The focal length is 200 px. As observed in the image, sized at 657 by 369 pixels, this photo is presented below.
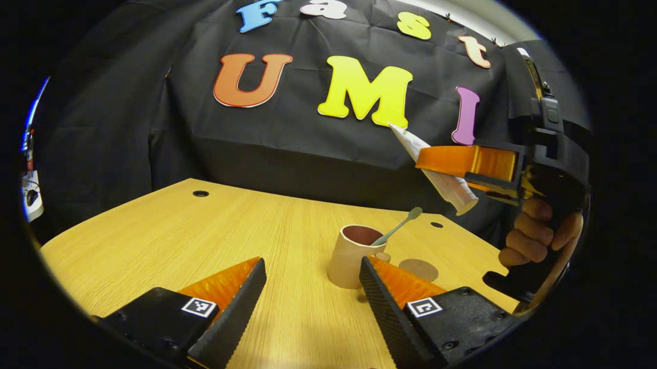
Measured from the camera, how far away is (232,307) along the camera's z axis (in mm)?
71

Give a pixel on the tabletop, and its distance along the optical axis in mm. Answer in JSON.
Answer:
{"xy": [173, 238], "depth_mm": 249}

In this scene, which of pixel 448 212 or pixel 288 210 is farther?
pixel 448 212

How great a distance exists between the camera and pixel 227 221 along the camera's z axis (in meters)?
0.378

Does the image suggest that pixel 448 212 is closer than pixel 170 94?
No

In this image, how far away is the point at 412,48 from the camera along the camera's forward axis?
58.6 cm

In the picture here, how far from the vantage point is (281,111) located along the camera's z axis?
1.975 feet

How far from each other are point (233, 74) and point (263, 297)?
775 mm

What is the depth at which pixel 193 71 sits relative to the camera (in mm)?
500

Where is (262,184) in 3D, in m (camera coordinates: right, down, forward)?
(-0.229, 0.002, 0.646)

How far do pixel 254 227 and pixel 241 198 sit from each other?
19.4 cm

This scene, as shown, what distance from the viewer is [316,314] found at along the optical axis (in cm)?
18.8

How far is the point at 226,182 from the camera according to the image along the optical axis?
0.635 meters

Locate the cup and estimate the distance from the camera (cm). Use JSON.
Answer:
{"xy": [349, 257], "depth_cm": 24.0}

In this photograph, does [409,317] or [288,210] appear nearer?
[409,317]

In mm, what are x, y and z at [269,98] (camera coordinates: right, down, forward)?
(-200, -341, 590)

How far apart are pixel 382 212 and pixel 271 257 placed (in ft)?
1.527

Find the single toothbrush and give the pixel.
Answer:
(414, 215)

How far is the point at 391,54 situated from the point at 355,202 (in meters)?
0.696

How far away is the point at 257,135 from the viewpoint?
0.603m
